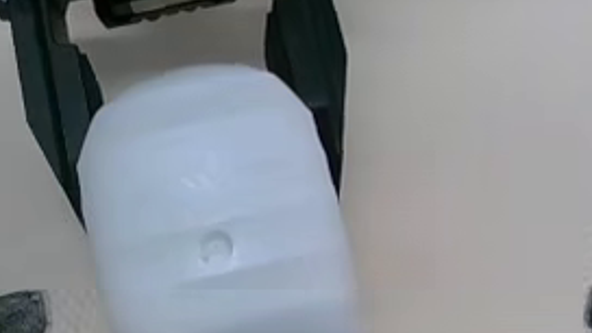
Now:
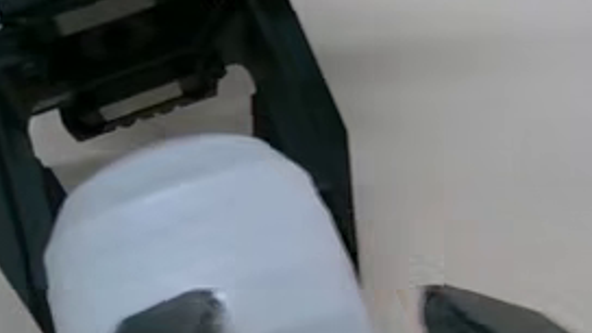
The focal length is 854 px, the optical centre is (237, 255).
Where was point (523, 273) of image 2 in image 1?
[483, 177]
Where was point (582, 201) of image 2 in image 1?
[546, 118]
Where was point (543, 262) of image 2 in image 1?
[502, 170]
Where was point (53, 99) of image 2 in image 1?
out of view
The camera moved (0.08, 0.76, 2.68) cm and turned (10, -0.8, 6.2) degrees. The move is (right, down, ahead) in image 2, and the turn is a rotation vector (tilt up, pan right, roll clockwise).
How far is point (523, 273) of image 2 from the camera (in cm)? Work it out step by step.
In image 1: (483, 177)
Lens distortion: small
With the camera's turn undone = (483, 177) rotated by (-10, 0.8, -6.2) degrees = (493, 299)
Parallax in x = 493 - 523 = -30 px
Pixels from centre = 493 - 237 = 256 px
Depth = (focal length * move right - pixels from centre * move ahead) / parallax = (854 * 0.08 - 256 * 2.68) / (-30) = (68.32 - 686.08) / (-30) = -617.76 / (-30) = 20.6 cm
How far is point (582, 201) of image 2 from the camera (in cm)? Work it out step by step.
In image 1: (546, 118)
Lens distortion: small
With the camera's turn undone = (546, 118) rotated by (-10, 0.8, -6.2) degrees = (546, 235)
Parallax in x = 546 - 582 = -36 px
Pixels from centre = 546 - 237 = 309 px
Depth = (focal length * move right - pixels from centre * move ahead) / parallax = (854 * 0.08 - 309 * 2.68) / (-36) = (68.32 - 828.12) / (-36) = -759.8 / (-36) = 21.1 cm
